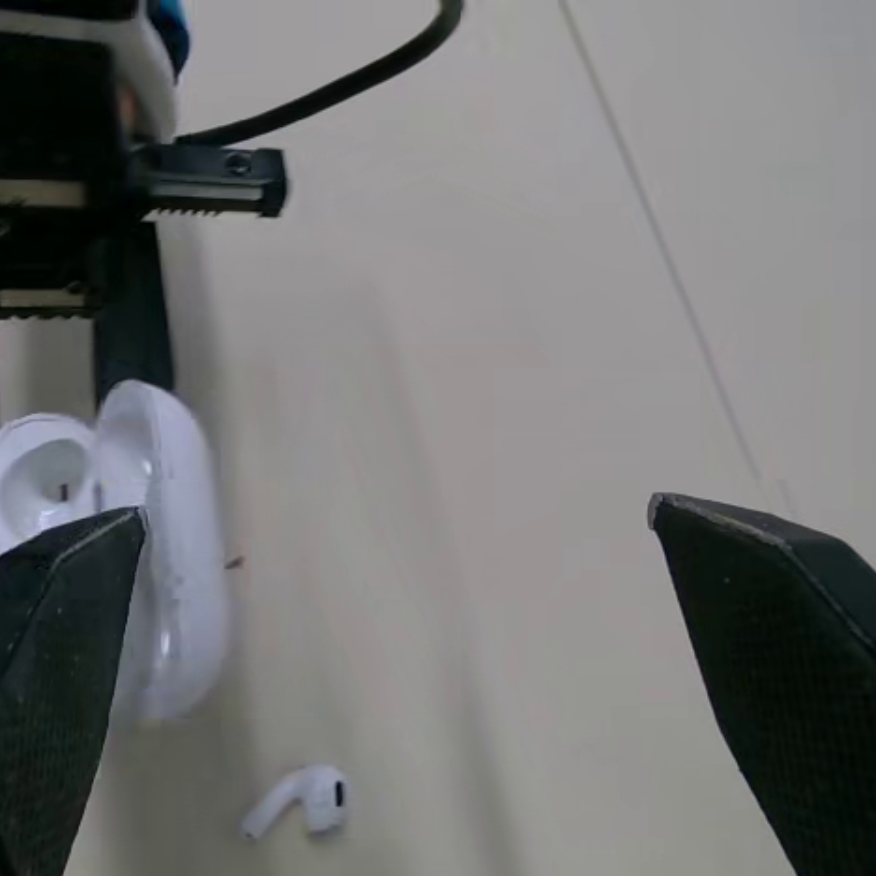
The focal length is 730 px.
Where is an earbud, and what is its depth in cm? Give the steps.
Location: (321, 798)
Opposite edges: (260, 802), (348, 799)
Size in pixels = √((348 − 260)² + (802 − 799)²) = 88 px
True size ≈ 2.5 cm
Depth = focal length × true size ÷ size in pixels = 730 × 2.5 ÷ 88 = 20.7 cm
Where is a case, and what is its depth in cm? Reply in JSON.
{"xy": [145, 564], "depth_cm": 10.3}
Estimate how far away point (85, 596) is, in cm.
8.0
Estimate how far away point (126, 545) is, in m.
0.094
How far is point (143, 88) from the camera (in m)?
0.139
